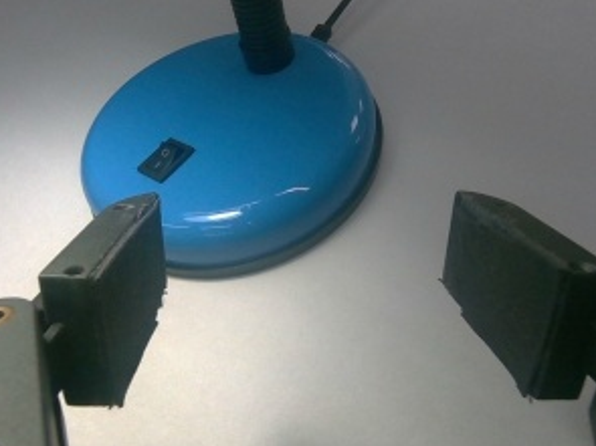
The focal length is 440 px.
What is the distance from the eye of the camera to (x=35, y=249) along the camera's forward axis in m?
0.197

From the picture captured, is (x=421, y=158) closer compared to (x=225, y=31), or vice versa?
(x=421, y=158)

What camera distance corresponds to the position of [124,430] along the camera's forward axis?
14.5 cm

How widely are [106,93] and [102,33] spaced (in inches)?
2.99

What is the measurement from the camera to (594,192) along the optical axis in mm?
172

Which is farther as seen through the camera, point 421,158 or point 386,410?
point 421,158

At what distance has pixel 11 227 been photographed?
0.683 ft

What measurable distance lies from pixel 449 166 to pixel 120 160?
14.1 centimetres

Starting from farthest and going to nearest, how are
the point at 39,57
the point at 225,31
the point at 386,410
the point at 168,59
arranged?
the point at 39,57 → the point at 225,31 → the point at 168,59 → the point at 386,410

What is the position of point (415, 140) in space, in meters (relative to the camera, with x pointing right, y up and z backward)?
(0.052, 0.037, -0.201)

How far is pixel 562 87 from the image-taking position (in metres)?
0.206

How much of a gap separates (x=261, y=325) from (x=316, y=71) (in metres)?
0.118

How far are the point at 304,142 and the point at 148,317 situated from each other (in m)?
0.111

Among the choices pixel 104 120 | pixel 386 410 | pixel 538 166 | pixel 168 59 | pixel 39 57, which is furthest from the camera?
pixel 39 57

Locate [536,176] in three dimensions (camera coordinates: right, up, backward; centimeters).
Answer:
(9.5, 1.9, -18.0)

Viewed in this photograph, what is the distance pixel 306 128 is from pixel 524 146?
92mm

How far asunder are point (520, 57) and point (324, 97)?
0.106 meters

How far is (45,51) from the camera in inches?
12.05

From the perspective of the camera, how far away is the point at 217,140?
0.610 ft

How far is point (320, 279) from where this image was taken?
6.58 inches

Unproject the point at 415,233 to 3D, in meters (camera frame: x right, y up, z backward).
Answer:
(0.045, -0.004, -0.173)

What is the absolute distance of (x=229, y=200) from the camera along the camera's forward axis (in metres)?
0.168

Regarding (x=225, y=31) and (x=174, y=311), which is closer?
(x=174, y=311)
